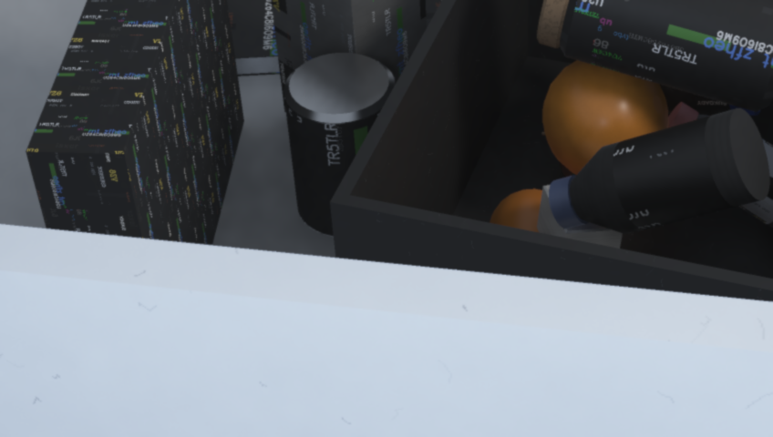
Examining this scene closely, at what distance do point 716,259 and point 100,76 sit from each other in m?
0.424

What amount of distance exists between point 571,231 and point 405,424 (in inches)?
18.62

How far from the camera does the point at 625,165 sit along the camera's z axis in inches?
35.94

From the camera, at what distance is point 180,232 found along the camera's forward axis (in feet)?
3.323

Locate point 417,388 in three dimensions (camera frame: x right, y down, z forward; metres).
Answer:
(0.009, 0.052, 0.493)

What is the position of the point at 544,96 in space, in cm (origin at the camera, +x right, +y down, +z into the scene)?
(11.9, -9.2, 120.8)

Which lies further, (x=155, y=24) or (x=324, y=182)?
(x=324, y=182)

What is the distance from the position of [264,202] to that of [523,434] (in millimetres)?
659

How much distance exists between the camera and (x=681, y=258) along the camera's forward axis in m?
1.072

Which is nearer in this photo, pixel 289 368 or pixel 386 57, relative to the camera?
pixel 289 368

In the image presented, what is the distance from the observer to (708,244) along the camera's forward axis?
3.545ft

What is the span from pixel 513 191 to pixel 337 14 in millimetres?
177

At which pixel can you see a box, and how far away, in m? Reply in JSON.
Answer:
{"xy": [140, 122], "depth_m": 0.911}

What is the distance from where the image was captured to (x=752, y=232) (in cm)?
108.7

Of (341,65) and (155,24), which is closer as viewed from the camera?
(155,24)

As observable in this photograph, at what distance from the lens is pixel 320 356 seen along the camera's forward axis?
1.613 feet

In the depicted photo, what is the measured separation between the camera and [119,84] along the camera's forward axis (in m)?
0.924

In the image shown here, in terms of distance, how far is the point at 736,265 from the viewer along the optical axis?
3.492ft
